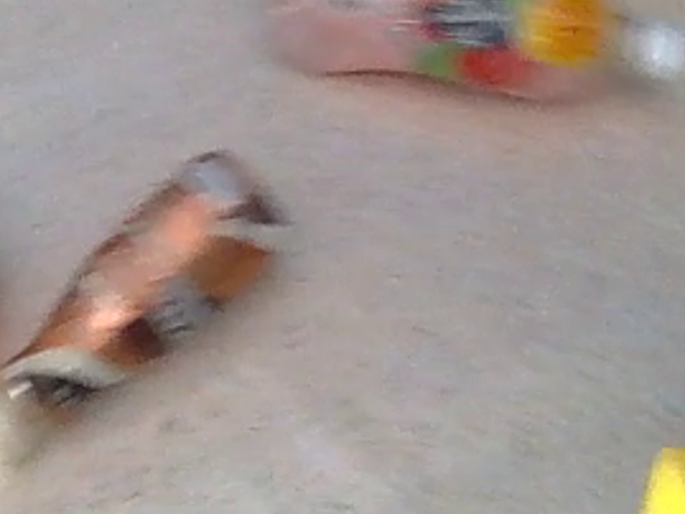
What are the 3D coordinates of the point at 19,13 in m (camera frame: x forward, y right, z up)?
(0.575, -0.195, 0.147)

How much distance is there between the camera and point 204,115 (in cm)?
53.9

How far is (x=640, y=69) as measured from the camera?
0.514 metres

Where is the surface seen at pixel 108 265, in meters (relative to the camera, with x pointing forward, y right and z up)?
(0.432, -0.103, -0.004)

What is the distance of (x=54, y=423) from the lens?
0.441 meters

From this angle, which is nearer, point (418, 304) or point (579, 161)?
point (418, 304)

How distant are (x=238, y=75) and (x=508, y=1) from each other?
153 mm

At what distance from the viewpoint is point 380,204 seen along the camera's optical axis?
513mm

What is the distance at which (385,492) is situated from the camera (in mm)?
443

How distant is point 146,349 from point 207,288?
3.7 centimetres

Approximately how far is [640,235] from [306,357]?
175 mm

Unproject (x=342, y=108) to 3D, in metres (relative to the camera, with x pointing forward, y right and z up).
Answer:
(0.543, 0.000, 0.082)

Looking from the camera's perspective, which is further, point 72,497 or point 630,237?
point 630,237

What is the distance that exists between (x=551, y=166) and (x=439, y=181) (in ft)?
0.191

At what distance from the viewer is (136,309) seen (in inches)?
16.80

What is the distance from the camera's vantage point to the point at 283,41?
535 mm

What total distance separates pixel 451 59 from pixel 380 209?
3.39 inches

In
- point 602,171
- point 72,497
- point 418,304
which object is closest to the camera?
point 72,497

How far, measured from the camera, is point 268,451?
1.474ft

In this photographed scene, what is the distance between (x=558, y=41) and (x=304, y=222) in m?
0.154

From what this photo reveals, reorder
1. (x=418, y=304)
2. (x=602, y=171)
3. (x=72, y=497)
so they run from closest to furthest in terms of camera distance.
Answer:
(x=72, y=497), (x=418, y=304), (x=602, y=171)

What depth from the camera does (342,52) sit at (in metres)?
0.528

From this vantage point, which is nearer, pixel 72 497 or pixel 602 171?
pixel 72 497
